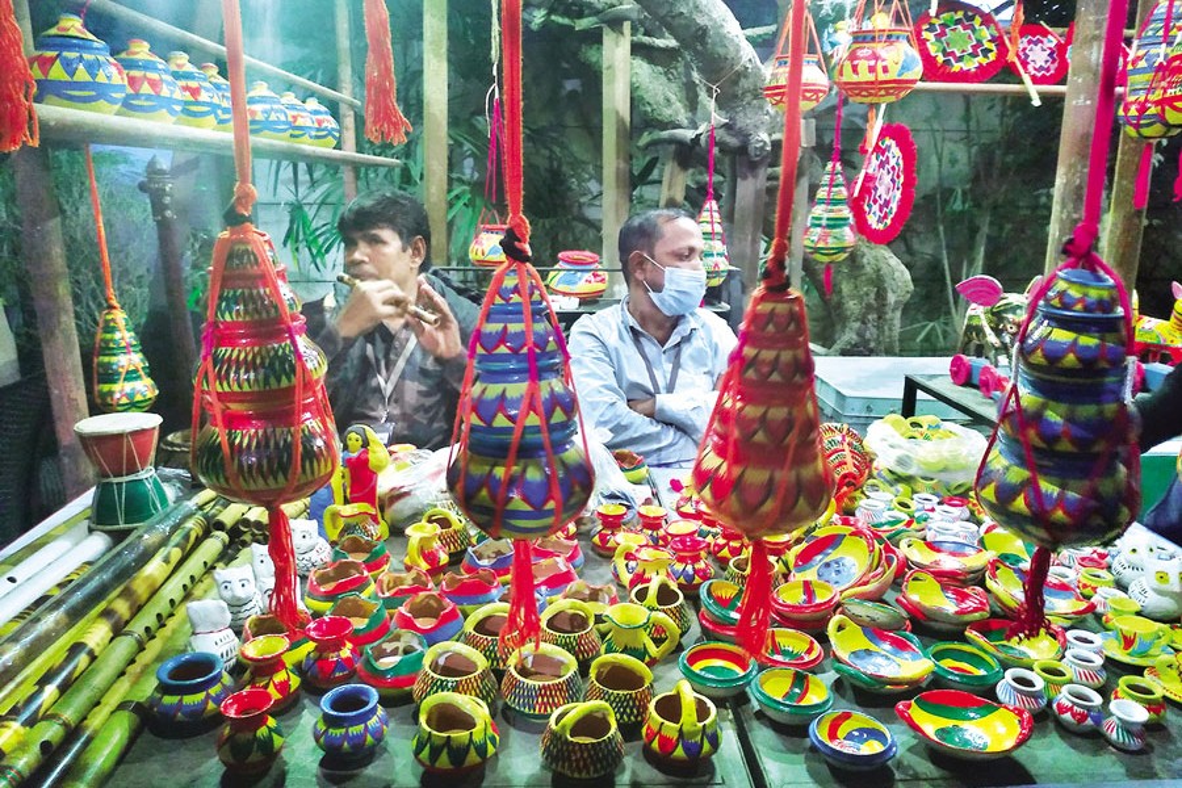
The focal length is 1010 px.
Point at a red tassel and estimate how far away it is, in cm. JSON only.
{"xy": [284, 571], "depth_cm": 93.5}
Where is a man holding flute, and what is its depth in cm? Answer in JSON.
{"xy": [395, 326], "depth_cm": 223.6}
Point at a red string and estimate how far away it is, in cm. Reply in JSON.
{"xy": [100, 230], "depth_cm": 169.7}
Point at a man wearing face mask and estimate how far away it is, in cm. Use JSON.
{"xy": [653, 346], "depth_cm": 224.1}
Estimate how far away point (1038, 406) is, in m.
0.88
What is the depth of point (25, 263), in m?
1.56
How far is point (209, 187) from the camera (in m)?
2.14
